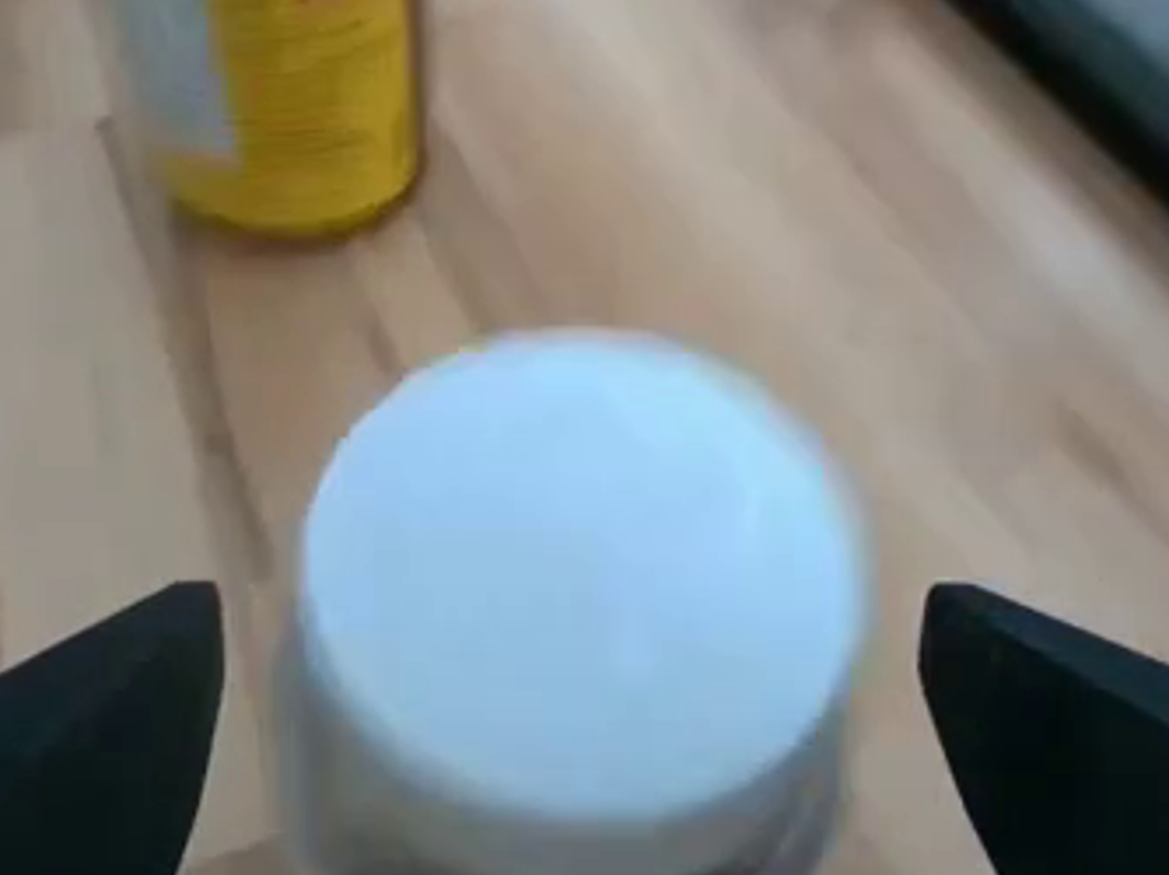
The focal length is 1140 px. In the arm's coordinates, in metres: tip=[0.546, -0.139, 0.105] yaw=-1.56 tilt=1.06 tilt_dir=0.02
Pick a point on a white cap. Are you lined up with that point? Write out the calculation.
White cap: at (582, 551)
Going straight down, the gripper lands at: (587, 625)
Error right in the image ~ -0.001 m
Error up in the image ~ 0.001 m
Image right, in the arm's axes = (cos(yaw), sin(yaw)) = (cos(-1.56), sin(-1.56)) = (0.011, -1.000)
Image up, in the arm's axes = (-sin(yaw), cos(yaw)) = (1.000, 0.011)
Move = error right * image right + error up * image up = -0.001 * (0.011, -1.000) + 0.001 * (1.000, 0.011) = (0.001, 0.001) m
New position = tip + move = (0.546, -0.139) + (0.001, 0.001) = (0.547, -0.138) m
Length of the move = sqrt(0.001**2 + 0.001**2) = 0.001 m
Lined up (within 0.02 m)? 0.001 < 0.02, so yes
